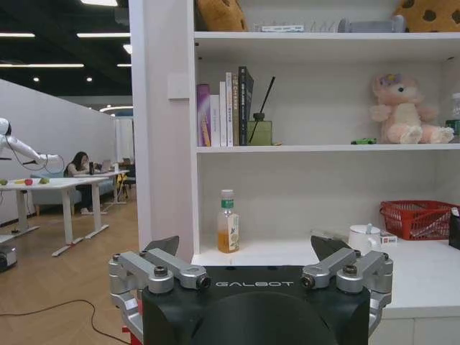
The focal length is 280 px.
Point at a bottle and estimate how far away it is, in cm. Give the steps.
Pixel: (227, 219)
Opposite edges: (228, 190), (228, 252)
Apparent span = 252 - 190 = 62 px
Actual span ≈ 20.0 cm
Distance from the camera = focal length * actual span / apparent span = 280 * 20.0 / 62 = 90.3 cm
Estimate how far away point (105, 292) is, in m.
2.150
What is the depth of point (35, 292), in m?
2.210
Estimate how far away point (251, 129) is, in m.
0.993
